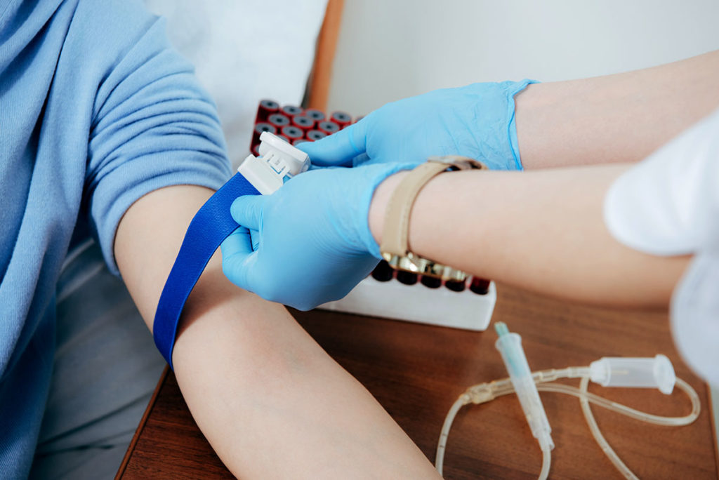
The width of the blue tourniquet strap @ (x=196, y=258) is 0.020 m.
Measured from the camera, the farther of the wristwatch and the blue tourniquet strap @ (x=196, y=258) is the blue tourniquet strap.
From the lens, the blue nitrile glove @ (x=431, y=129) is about 0.520 m away.
